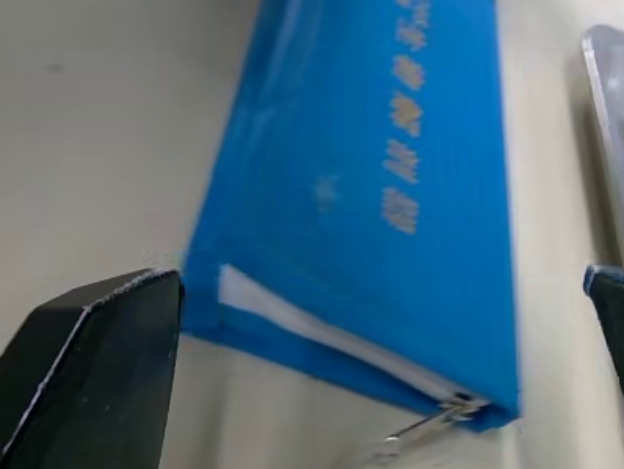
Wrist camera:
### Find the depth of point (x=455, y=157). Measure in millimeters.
Along the camera's viewing axis, point (x=455, y=157) is 173 millimeters out.

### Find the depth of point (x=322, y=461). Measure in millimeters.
Along the camera's viewing axis, point (x=322, y=461) is 130 millimeters out.

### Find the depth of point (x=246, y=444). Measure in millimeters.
Along the camera's viewing axis, point (x=246, y=444) is 123 millimeters out.

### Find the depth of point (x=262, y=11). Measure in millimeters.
Along the camera's viewing axis, point (x=262, y=11) is 183 millimeters out.

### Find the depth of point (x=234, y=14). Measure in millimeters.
Along the camera's viewing axis, point (x=234, y=14) is 182 millimeters out.

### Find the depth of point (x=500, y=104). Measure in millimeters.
Along the camera's viewing axis, point (x=500, y=104) is 205 millimeters out.

